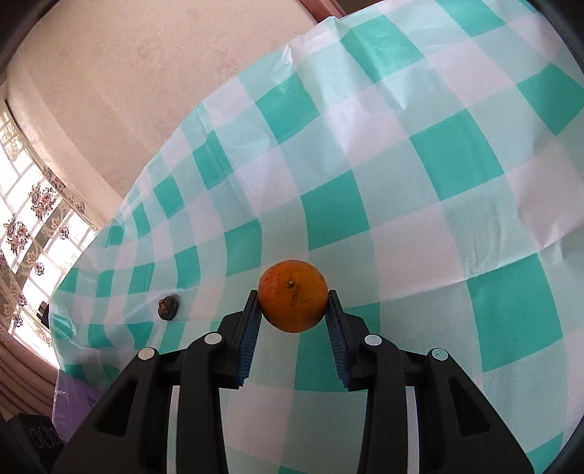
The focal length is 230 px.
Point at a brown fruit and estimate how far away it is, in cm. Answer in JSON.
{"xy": [292, 292], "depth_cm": 10.3}
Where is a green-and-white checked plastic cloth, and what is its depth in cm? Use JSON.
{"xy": [404, 150], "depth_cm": 14.9}
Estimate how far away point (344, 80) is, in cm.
15.6
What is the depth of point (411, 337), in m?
0.106
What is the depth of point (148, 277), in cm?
32.3
